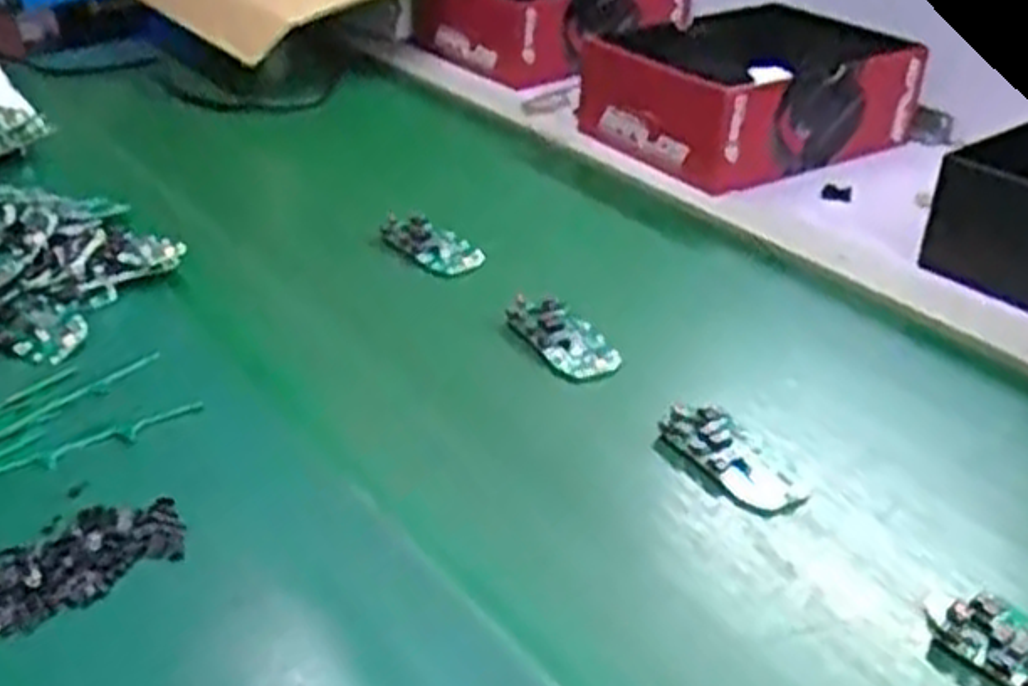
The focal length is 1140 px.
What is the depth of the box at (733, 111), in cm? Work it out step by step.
Endpoints: (579, 130), (927, 64)
Real size ≈ 32.3 cm
Size in pixels = √((927 − 579)² + (130 − 64)²) = 354 px
Distance = focal length × real size ÷ size in pixels = 1140 × 32.3 ÷ 354 = 104.0 cm
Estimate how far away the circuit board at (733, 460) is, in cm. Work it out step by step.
Endpoints: (671, 407), (792, 510)
Real size ≈ 9.0 cm
Size in pixels = √((792 − 671)² + (510 − 407)²) = 159 px
Distance = focal length × real size ÷ size in pixels = 1140 × 9.0 ÷ 159 = 64.5 cm
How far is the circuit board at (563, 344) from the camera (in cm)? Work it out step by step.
Endpoints: (517, 296), (607, 376)
Real size ≈ 8.1 cm
Size in pixels = √((607 − 517)² + (376 − 296)²) = 120 px
Distance = focal length × real size ÷ size in pixels = 1140 × 8.1 ÷ 120 = 77.0 cm
